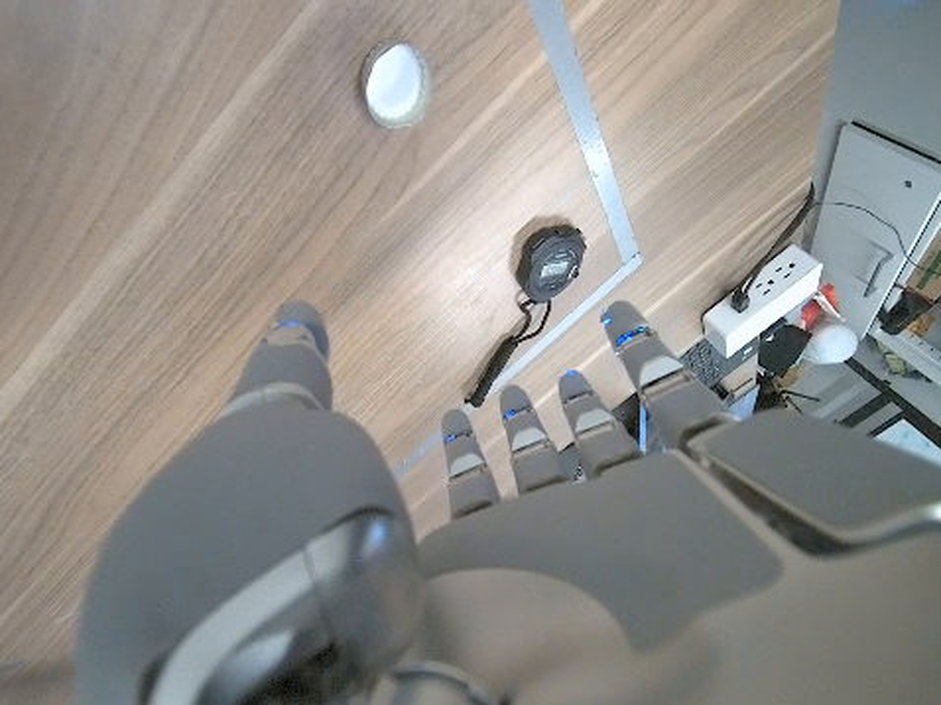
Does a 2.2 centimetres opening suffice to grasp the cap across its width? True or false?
false
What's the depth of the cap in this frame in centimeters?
24.7 centimetres
